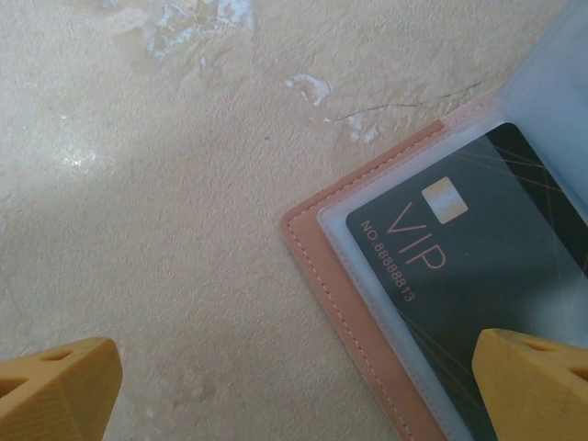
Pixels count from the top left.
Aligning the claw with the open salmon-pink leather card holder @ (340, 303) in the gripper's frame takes 0.014m right and 0.001m up.
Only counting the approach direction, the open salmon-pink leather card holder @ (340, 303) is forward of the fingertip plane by 0.017m.
